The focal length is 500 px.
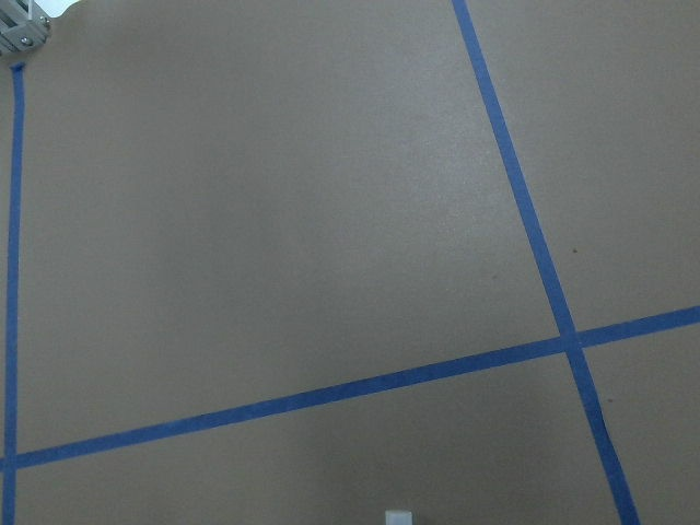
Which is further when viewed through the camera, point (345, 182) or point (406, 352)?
point (345, 182)

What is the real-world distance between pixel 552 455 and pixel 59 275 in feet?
1.245

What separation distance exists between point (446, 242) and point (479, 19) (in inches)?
7.49

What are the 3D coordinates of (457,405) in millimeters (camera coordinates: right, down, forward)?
(68, 91, 319)

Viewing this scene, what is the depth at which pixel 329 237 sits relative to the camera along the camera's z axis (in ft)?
1.208

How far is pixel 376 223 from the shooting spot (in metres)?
0.365

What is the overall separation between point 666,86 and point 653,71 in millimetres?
15

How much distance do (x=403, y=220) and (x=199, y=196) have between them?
0.532 feet

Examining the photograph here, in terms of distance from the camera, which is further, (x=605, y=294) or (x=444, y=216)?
(x=444, y=216)

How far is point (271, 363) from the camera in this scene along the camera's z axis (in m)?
0.348

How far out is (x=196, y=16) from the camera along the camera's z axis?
0.455 metres

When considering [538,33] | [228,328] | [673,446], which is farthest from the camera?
[538,33]

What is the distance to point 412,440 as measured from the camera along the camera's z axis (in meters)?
0.317

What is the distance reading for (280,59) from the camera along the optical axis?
424mm

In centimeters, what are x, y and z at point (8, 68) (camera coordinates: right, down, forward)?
(-32.5, -18.3, 47.6)

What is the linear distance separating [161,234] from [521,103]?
29.1 centimetres

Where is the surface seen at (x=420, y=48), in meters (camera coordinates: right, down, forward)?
(0.056, -0.170, 0.403)

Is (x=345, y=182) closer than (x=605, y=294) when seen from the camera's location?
No

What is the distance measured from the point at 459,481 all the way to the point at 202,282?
223 millimetres

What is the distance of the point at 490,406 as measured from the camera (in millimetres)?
315

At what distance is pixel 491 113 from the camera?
37.5 cm

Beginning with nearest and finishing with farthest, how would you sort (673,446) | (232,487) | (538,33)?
1. (673,446)
2. (232,487)
3. (538,33)

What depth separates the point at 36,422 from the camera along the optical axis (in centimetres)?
36.5
